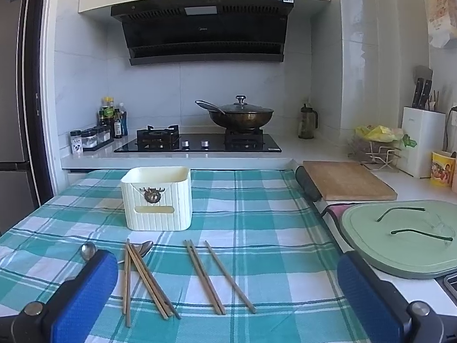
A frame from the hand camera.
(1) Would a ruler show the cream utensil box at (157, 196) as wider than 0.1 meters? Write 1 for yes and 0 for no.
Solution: 1
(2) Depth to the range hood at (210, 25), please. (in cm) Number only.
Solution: 125.8
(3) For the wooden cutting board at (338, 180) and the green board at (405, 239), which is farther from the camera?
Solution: wooden cutting board
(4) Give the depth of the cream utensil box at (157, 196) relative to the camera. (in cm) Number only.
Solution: 60.0
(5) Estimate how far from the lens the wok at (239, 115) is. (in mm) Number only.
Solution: 1182
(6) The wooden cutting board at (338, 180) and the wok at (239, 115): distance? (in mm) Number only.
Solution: 593
